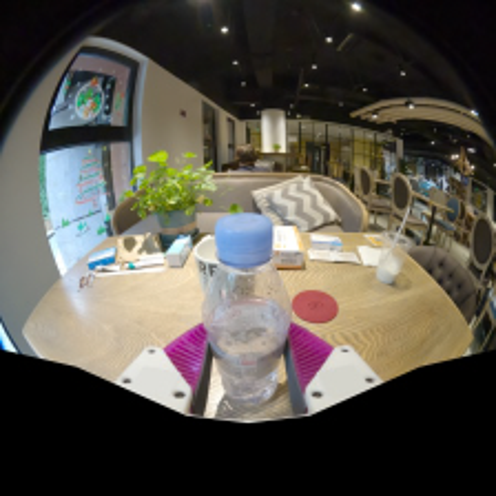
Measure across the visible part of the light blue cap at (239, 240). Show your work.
Actual size ≈ 2.6 cm
Edges: (215, 240), (271, 240)
Apparent size = 271 - 215 = 56 px
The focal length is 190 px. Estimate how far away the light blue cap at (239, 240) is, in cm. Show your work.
Distance from the camera = focal length × actual size / apparent size = 190 × 2.6 / 56 = 8.8 cm
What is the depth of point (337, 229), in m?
1.235
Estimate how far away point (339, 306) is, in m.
0.328
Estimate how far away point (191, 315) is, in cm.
32.0
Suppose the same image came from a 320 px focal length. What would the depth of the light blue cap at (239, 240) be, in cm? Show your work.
Distance from the camera = focal length × actual size / apparent size = 320 × 2.6 / 56 = 14.9 cm
